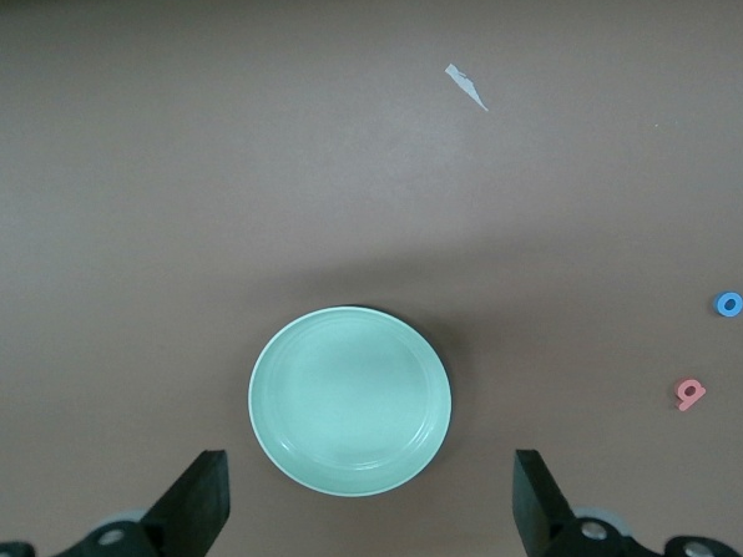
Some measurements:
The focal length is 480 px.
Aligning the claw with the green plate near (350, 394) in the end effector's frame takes 4.3 cm left and 8.4 cm down.
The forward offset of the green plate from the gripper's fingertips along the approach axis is 32.0 cm.
